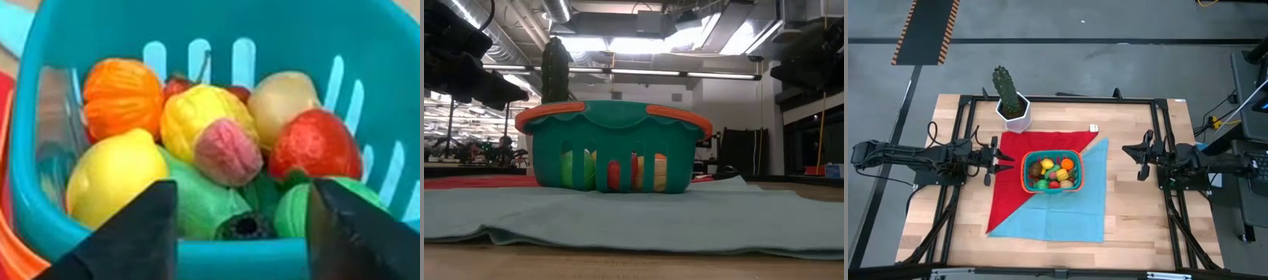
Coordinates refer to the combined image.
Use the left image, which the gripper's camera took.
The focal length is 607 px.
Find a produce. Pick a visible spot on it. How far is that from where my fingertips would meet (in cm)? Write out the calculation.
Where the fingertips would meet: at (246, 208), depth ≈ 11.0 cm
Produce: at (204, 141), depth ≈ 27.3 cm
Ahead = object depth - fingertip depth = 27.3 - 11.0 = 16.3 cm
Right of the fingertips ≈ -0.4 cm
Down from the fingertips ≈ -0.2 cm
Distance = sqrt(ahead^2 + right^2 + down^2) = sqrt(16.3^2 + (-0.4)^2 + (-0.2)^2) = 16.3 cm
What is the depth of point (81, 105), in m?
0.319
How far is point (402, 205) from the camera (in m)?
0.258
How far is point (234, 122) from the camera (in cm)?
27.8
